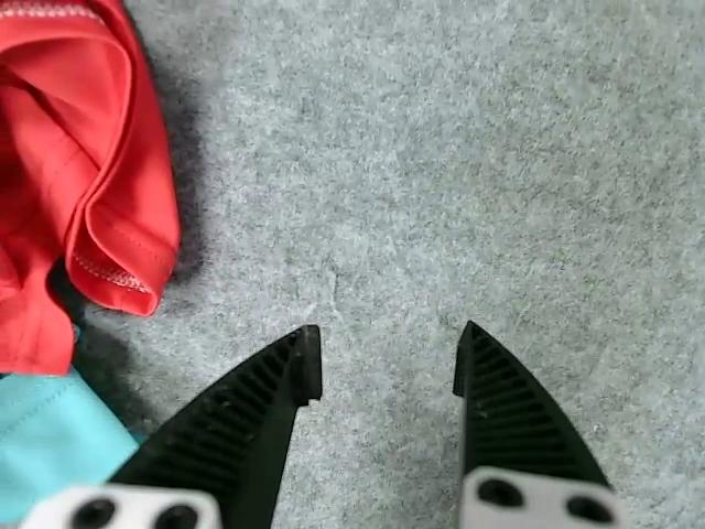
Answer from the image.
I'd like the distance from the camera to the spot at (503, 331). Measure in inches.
I'd estimate 8.7 inches.
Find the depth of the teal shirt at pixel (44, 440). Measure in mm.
About 184 millimetres from the camera.
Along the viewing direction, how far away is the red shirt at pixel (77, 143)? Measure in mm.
Somewhere near 168 millimetres.
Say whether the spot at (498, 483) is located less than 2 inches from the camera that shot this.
no
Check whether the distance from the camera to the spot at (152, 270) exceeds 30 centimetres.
no
